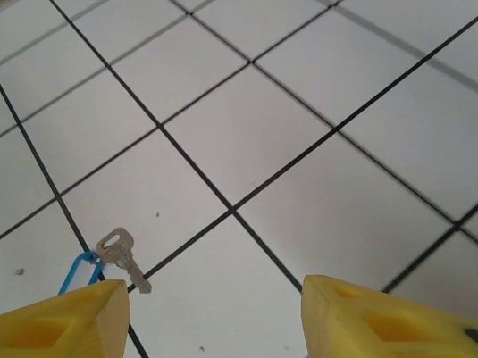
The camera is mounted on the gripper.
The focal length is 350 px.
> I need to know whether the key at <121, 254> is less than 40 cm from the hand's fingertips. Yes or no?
yes
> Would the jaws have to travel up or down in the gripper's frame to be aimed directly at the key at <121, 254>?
down
